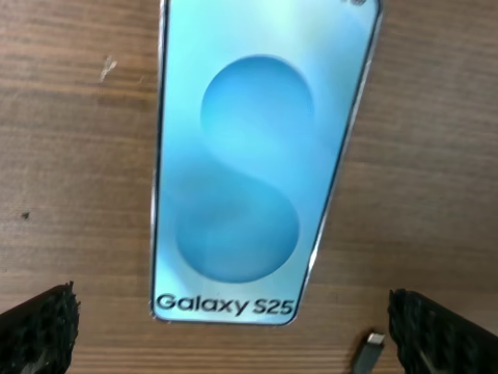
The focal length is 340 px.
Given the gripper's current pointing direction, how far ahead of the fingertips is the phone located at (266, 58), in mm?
50 mm in the pointing direction.
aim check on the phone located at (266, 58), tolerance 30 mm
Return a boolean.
False
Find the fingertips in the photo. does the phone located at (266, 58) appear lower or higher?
The phone located at (266, 58) is higher in the photo.
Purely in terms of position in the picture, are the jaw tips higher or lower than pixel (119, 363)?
In the picture, the jaw tips appear higher than pixel (119, 363).
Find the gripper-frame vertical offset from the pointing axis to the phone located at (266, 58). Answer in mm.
Move 62 mm up.
